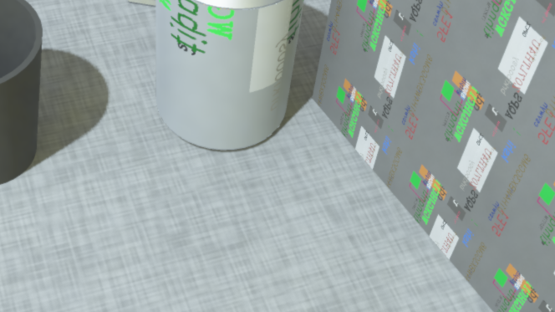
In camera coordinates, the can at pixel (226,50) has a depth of 17.6 inches.
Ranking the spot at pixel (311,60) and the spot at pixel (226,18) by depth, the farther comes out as the spot at pixel (311,60).
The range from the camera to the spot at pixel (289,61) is 18.9 inches.
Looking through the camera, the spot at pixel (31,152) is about 19.0 inches away.
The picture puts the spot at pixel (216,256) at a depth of 18.3 inches.
